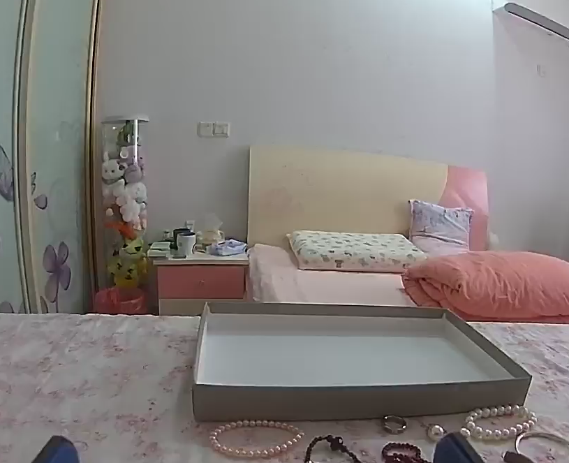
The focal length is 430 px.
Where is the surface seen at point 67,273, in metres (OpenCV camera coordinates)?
(-1.041, 0.166, 1.875)

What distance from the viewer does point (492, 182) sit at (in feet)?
8.591

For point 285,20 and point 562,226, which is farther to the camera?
point 562,226

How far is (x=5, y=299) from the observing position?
1.270 metres

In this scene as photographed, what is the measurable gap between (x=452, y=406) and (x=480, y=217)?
2432 millimetres

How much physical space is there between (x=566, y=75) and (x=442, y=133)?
4.290 ft

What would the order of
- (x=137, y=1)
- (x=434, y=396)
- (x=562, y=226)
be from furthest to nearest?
(x=562, y=226)
(x=137, y=1)
(x=434, y=396)

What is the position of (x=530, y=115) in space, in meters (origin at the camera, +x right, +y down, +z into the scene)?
(1.709, -0.895, 2.591)

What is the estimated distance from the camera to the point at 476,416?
0.339m

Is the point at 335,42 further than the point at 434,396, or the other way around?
the point at 335,42

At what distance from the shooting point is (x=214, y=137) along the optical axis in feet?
7.660

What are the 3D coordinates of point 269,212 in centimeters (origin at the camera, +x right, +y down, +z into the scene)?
(-8.3, -10.4, 235.7)

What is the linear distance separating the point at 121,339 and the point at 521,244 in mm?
2929

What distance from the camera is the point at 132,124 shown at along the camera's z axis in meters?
2.087

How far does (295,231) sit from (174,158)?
78.8cm

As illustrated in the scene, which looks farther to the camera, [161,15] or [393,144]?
[393,144]

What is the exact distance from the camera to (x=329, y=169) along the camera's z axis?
2.385m

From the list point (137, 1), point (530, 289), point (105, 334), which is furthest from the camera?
point (137, 1)

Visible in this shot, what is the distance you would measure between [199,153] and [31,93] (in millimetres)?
1087

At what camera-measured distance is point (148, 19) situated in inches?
85.52

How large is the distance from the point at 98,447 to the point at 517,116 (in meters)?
3.056

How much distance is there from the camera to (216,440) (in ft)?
0.970

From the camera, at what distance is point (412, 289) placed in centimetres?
172.7
